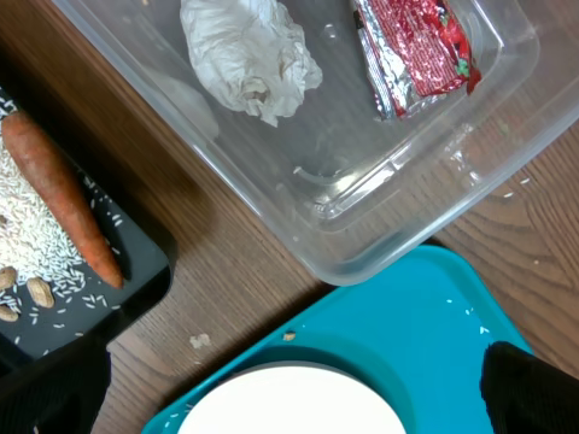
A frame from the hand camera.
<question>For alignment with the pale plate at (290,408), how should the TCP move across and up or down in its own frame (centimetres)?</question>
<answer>Left: 0.5 centimetres; down: 19.4 centimetres</answer>
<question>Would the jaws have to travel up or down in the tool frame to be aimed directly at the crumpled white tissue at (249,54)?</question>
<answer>Up</answer>
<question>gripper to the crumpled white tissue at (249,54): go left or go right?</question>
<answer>Left</answer>
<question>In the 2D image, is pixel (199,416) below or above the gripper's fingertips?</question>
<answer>Below</answer>
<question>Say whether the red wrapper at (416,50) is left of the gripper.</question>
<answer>No</answer>
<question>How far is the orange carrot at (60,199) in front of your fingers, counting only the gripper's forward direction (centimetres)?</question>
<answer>15.3 centimetres</answer>
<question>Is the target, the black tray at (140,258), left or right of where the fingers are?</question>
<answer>Left</answer>
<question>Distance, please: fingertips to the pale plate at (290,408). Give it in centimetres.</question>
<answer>23.8 centimetres</answer>
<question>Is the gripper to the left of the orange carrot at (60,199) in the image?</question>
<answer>No</answer>
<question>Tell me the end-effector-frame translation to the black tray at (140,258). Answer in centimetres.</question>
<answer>Left: 11.2 centimetres; down: 7.6 centimetres; forward: 16.7 centimetres</answer>
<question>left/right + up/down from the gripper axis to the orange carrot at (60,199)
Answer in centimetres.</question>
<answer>Left: 14.8 centimetres; down: 2.4 centimetres</answer>
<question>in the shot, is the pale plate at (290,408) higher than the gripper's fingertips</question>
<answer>No</answer>
